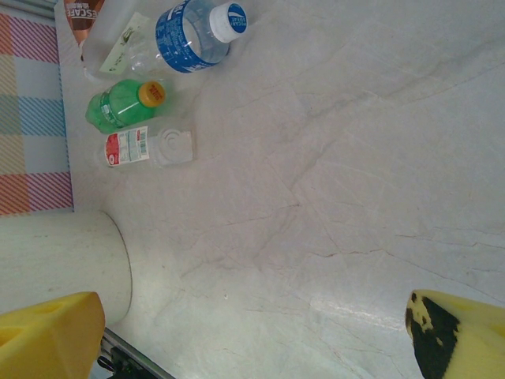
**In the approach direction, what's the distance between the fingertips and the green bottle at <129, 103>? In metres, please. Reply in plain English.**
In the pointing direction, the distance still to close between the jaws and the green bottle at <129, 103> is 0.336 metres.

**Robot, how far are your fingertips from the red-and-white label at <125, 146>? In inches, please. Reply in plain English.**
Measured from the fingertips, the red-and-white label at <125, 146> is 13.6 inches away.

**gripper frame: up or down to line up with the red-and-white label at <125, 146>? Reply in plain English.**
In the gripper's own frame, pointing straight at the red-and-white label at <125, 146> requires the gripper to move down.

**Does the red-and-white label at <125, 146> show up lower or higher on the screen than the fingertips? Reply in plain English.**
The red-and-white label at <125, 146> is higher in the image.

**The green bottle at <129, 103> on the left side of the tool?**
Yes.

